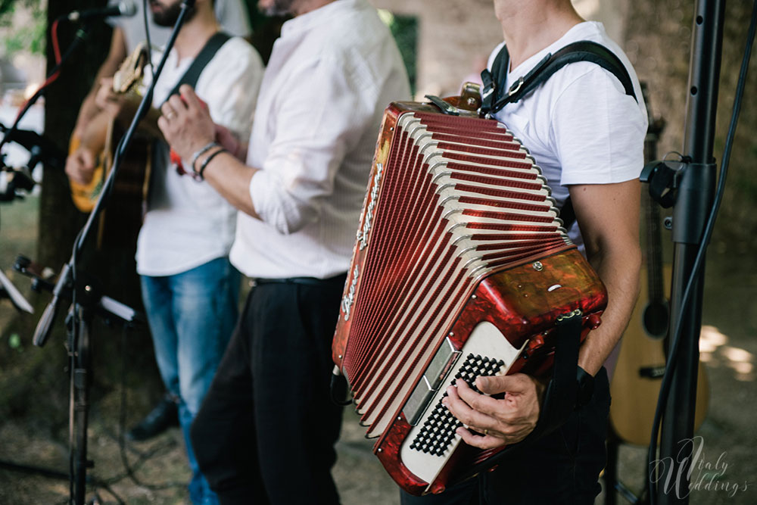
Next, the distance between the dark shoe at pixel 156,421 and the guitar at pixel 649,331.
1.40 metres
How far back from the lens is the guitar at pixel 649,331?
2.48 metres
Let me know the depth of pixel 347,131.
1.91 metres
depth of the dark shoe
2.96 metres
